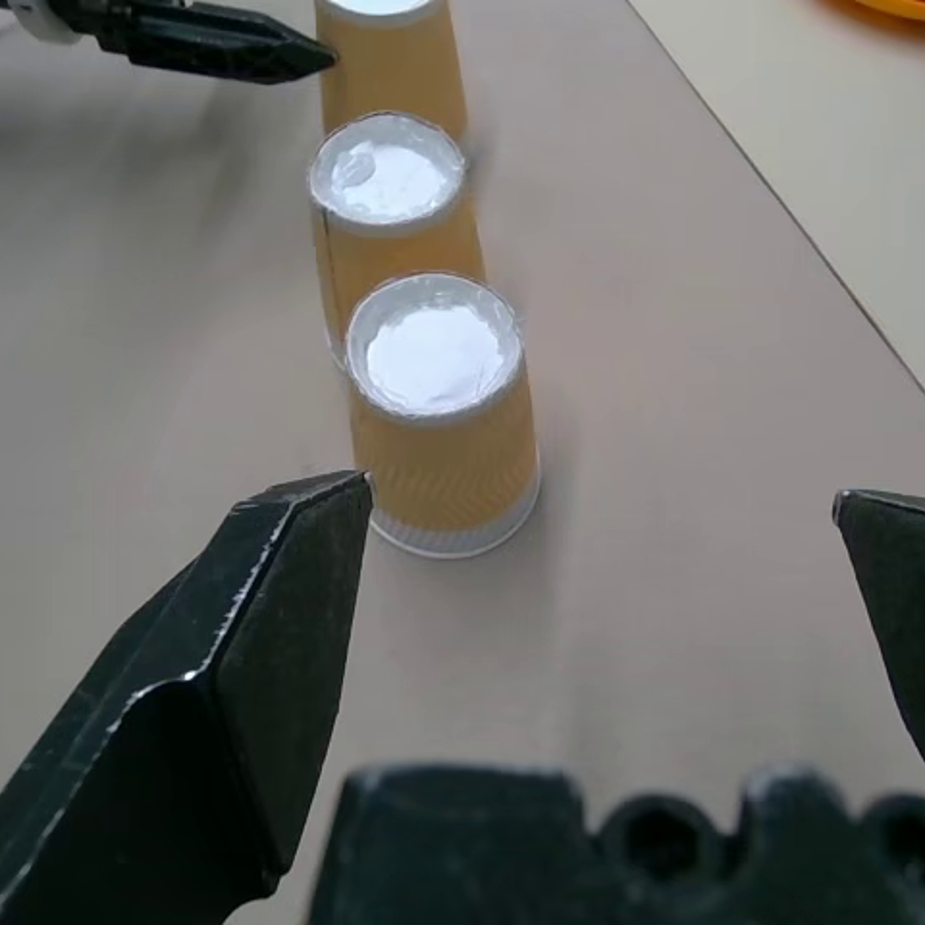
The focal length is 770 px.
What would you say the width of the cup located at x=440, y=403 is?
a) 5.2 cm
b) 2.6 cm
Answer:
a) 5.2 cm
Distance of the cup located at x=440, y=403 from the lens?
a) 32.4 cm
b) 20.6 cm
Answer:
b) 20.6 cm
